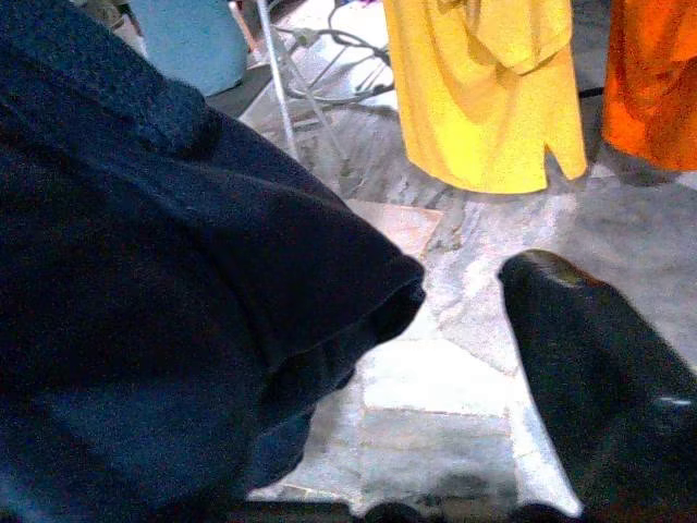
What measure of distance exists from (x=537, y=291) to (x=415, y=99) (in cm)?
89.0

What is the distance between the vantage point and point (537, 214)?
99.6 cm

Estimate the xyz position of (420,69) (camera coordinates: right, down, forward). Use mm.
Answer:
(142, -365, 851)

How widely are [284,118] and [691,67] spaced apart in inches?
31.72

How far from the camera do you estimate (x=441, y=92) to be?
858 mm

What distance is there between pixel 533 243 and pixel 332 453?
59.8 centimetres

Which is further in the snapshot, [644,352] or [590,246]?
[590,246]

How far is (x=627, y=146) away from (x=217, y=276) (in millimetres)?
1041

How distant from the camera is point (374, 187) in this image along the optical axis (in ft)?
4.15

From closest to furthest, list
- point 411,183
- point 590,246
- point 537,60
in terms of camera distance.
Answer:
point 537,60
point 590,246
point 411,183

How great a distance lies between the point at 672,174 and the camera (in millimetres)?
939

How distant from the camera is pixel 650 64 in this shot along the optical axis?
0.74m

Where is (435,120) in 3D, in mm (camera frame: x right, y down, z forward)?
(178, -279, 897)

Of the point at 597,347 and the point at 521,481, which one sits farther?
the point at 521,481

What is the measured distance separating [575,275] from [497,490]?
75.1 cm

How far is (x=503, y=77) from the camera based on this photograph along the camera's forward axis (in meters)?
0.76

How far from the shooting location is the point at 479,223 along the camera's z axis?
103.7 cm

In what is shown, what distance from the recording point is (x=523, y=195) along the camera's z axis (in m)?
1.05

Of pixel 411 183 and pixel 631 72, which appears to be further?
pixel 411 183

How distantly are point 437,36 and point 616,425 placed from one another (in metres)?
0.86

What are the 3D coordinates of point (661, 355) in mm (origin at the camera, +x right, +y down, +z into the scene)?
(43, 14, 60)

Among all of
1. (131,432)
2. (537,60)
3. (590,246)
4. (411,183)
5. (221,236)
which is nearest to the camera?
(131,432)

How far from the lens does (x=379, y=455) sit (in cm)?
79.2
